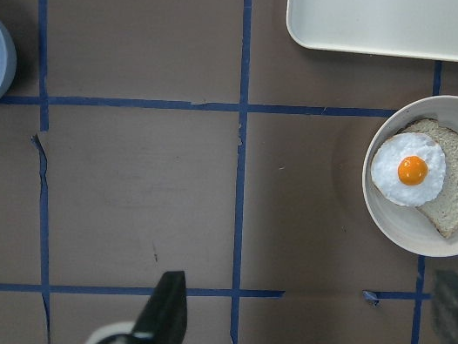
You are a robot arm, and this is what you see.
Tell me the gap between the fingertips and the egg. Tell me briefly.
Right now, the egg is 35.4 cm from the gripper tips.
